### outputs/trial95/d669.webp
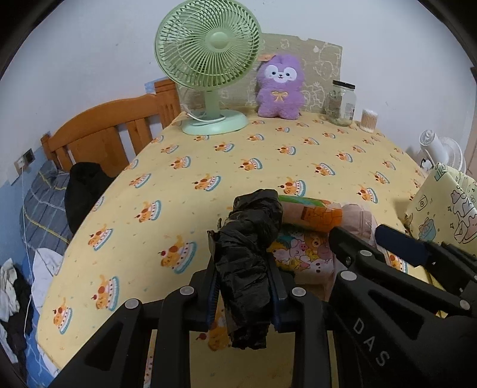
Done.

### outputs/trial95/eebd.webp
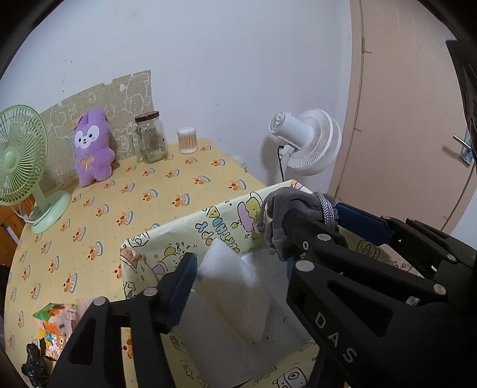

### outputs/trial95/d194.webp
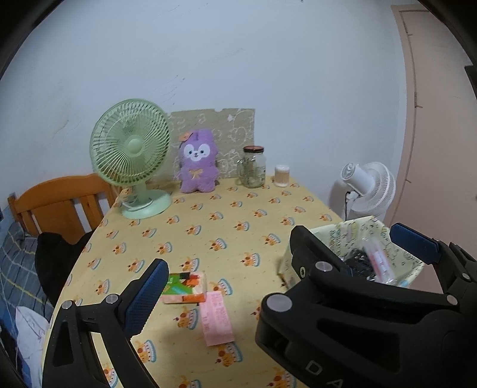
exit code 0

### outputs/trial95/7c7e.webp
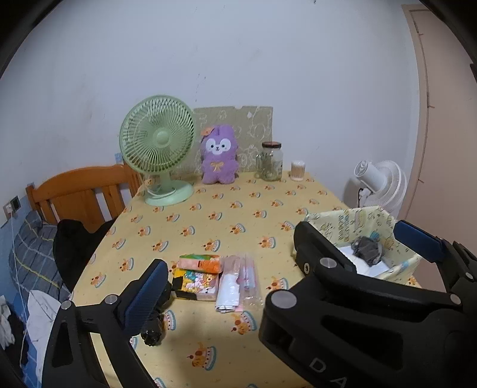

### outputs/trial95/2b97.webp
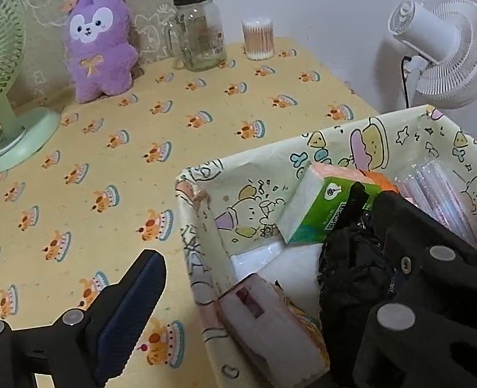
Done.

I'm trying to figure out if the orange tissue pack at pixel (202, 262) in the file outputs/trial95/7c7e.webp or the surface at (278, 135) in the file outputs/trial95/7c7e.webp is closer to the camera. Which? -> orange tissue pack at pixel (202, 262) in the file outputs/trial95/7c7e.webp
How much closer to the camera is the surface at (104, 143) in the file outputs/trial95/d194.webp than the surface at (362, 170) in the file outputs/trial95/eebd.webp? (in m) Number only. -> 0.632
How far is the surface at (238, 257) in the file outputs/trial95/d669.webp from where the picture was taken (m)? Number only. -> 0.094
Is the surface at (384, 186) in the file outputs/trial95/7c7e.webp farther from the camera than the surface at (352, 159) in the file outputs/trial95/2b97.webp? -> Yes.
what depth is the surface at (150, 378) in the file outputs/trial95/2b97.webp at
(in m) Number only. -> 0.189
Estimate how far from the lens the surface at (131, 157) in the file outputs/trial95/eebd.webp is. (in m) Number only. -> 0.515
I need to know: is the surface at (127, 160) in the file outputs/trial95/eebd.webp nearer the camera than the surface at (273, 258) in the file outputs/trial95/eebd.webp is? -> No.
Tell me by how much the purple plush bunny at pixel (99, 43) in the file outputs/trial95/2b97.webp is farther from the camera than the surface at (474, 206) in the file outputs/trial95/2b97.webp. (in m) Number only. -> 0.291
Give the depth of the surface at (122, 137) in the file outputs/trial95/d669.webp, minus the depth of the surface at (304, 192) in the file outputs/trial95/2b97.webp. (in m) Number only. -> 0.436
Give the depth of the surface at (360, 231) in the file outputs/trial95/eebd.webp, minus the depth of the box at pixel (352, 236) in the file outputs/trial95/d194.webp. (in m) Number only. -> -0.177
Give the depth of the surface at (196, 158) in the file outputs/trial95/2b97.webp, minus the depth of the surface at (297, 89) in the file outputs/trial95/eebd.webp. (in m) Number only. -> -0.344
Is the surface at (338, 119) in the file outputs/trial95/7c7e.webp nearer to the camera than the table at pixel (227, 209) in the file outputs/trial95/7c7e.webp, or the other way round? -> table at pixel (227, 209) in the file outputs/trial95/7c7e.webp
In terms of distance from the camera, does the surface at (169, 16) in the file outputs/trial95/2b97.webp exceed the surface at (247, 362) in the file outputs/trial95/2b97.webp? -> Yes.
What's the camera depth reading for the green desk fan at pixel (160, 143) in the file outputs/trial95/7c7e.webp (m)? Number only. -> 0.425
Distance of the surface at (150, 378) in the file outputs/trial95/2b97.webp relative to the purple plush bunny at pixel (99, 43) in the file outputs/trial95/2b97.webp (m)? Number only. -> 0.509
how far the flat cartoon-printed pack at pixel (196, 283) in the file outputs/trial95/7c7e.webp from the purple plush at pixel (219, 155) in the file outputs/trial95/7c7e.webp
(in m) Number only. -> 0.475
